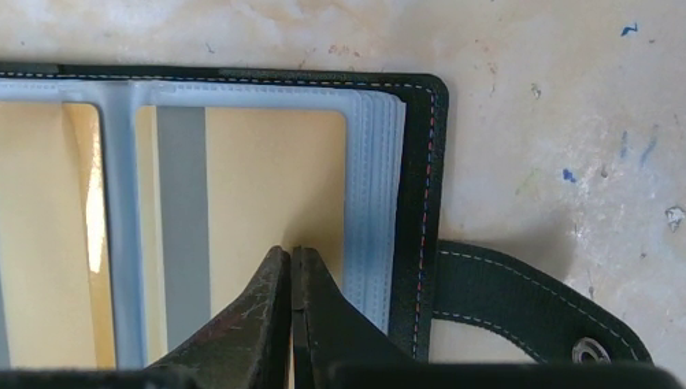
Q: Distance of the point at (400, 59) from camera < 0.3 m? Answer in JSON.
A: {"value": true}
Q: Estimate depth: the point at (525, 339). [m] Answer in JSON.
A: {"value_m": 0.145}
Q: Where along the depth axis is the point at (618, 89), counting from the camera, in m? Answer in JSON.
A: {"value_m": 0.139}
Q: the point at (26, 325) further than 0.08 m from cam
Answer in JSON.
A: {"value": true}
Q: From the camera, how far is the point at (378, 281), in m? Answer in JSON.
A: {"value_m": 0.153}
